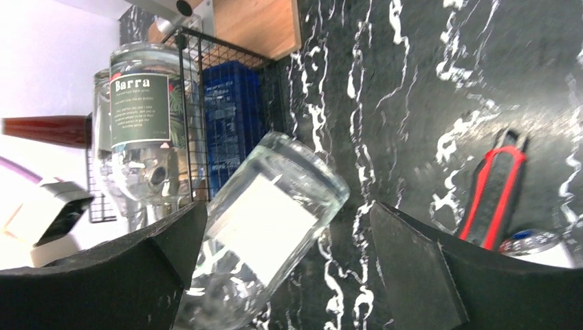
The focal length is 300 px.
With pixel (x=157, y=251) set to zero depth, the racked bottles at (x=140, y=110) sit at 19.6 centimeters.
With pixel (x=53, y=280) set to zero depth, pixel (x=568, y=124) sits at 16.8 centimeters.
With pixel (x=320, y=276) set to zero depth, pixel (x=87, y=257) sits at -29.8 centimeters.
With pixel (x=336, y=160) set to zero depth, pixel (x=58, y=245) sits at -12.4 centimeters.
